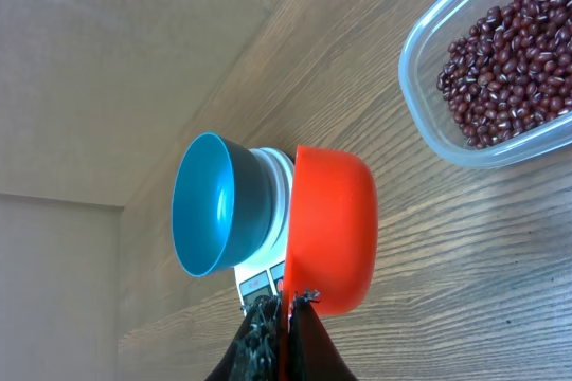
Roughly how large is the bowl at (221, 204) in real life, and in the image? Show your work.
Actual span ≈ 13.8 cm
Edges: (214, 271), (229, 140)
Apparent span = sqrt((229 - 214)^2 + (271 - 140)^2) = 132 px
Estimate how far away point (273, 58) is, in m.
0.500
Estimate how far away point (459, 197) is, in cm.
27.2
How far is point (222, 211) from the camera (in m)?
0.477
